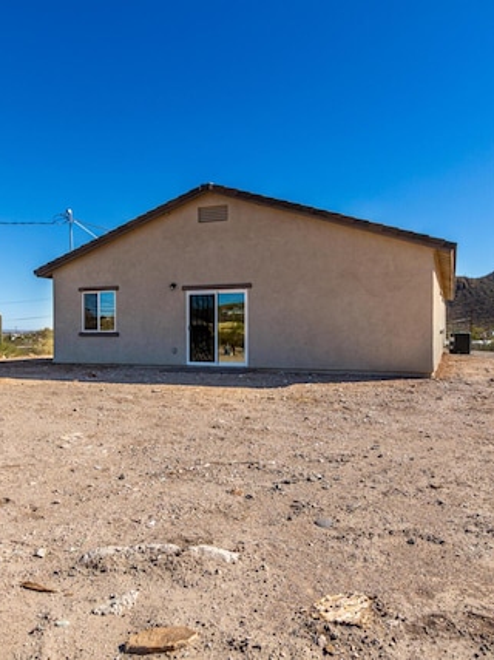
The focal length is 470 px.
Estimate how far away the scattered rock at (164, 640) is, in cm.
190.1
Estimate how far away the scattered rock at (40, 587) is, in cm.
232.0
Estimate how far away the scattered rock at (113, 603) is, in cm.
218.2
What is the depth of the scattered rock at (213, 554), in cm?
266.6
